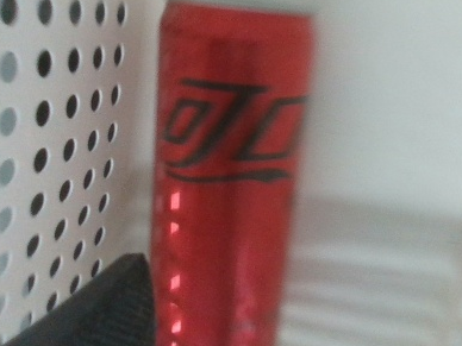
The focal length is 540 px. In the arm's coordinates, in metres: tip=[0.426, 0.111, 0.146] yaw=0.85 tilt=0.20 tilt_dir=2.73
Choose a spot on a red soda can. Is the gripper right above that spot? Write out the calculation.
Red soda can: pixel (232, 175)
Where the gripper would land: (332, 174)
Error right in the image ≈ -0.036 m
Error up in the image ≈ 0.008 m
Image right, in the arm's axes = (cos(yaw), sin(yaw)) = (cos(0.85), sin(0.85)) = (0.660, 0.751)
Image up, in the arm's axes = (-sin(yaw), cos(yaw)) = (-0.751, 0.660)
Move = error right * image right + error up * image up = -0.036 * (0.660, 0.751) + 0.008 * (-0.751, 0.660) = (-0.030, -0.022) m
New position = tip + move = (0.426, 0.111) + (-0.030, -0.022) = (0.396, 0.089) m
Length of the move = sqrt((-0.030)^2 + (-0.022)^2) = 0.037 m
Lined up (within 0.02 m)? 0.037 >= 0.02, so no
